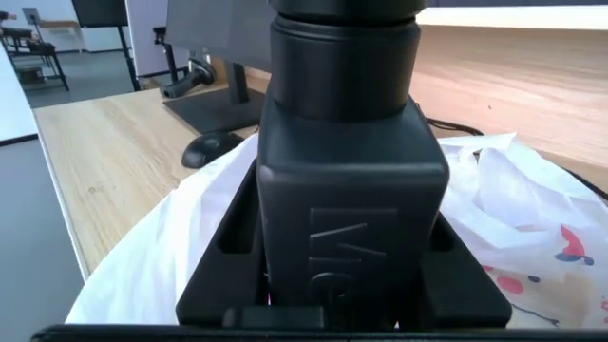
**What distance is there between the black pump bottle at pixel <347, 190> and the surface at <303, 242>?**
1.6 centimetres

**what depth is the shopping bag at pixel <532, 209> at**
25.3 centimetres

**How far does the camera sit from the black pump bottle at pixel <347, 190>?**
5.7 centimetres

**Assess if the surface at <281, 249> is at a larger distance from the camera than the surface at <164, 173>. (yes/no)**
no

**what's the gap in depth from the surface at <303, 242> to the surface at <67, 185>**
36.3 centimetres

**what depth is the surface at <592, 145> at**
38.8 centimetres

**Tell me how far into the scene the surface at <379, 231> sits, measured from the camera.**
6.3 centimetres

